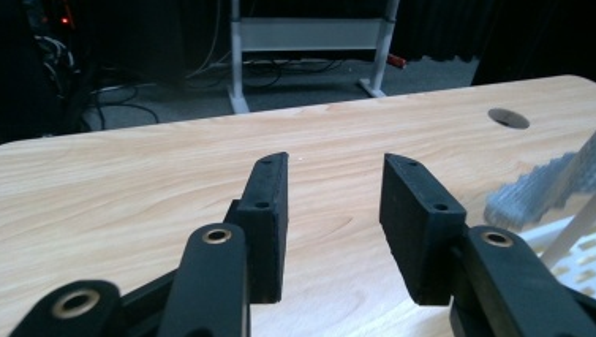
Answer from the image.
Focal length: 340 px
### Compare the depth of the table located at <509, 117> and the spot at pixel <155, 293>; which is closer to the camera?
the spot at pixel <155, 293>

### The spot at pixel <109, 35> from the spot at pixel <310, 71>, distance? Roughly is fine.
39 inches

